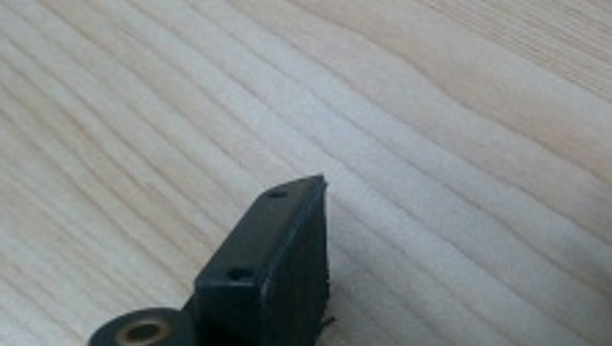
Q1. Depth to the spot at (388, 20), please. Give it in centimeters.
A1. As far as I can tell, the spot at (388, 20) is 14.5 cm from the camera.

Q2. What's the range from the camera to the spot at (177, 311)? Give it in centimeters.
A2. The image puts the spot at (177, 311) at a depth of 7.1 cm.

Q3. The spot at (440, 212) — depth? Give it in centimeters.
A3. The camera is separated from the spot at (440, 212) by 11.6 cm.

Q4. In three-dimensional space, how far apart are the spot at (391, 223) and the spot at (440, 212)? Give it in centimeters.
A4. From the spot at (391, 223) to the spot at (440, 212) it is 1.0 cm.

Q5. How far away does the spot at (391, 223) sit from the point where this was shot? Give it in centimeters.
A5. Relative to the camera, the spot at (391, 223) sits at a depth of 11.6 cm.

